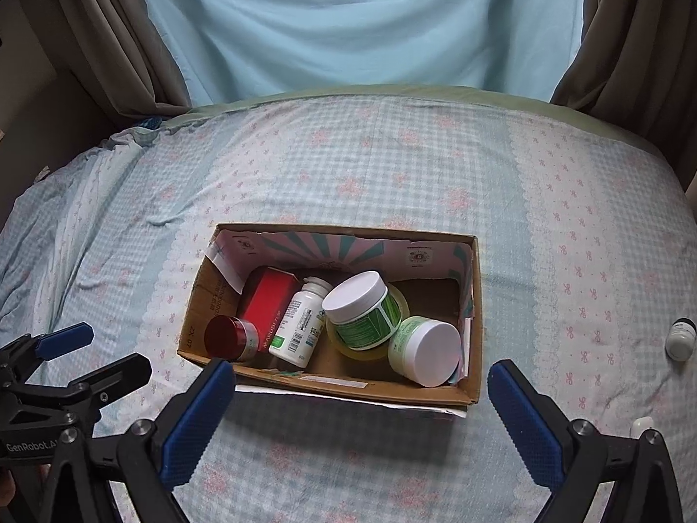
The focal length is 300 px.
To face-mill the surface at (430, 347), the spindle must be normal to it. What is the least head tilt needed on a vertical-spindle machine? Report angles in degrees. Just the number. 42
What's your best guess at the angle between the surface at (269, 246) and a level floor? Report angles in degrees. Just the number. 86
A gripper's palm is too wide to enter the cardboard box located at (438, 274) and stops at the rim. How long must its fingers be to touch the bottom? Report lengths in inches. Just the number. 3.7
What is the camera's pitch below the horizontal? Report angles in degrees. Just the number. 60
